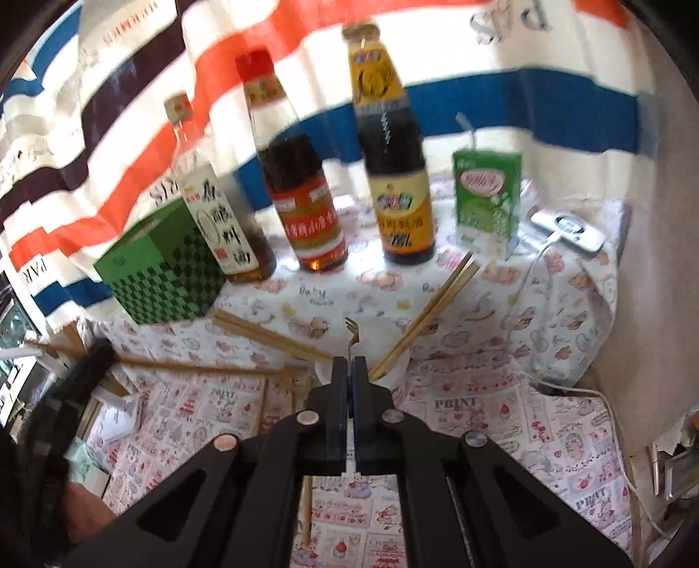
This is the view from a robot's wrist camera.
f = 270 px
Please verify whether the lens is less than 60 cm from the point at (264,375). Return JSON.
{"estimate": true}
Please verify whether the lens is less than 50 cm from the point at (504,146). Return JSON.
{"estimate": true}
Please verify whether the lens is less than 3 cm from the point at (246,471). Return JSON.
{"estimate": false}
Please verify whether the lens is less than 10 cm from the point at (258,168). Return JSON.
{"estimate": false}
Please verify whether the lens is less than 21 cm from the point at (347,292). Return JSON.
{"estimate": false}
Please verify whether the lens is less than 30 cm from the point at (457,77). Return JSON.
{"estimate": true}
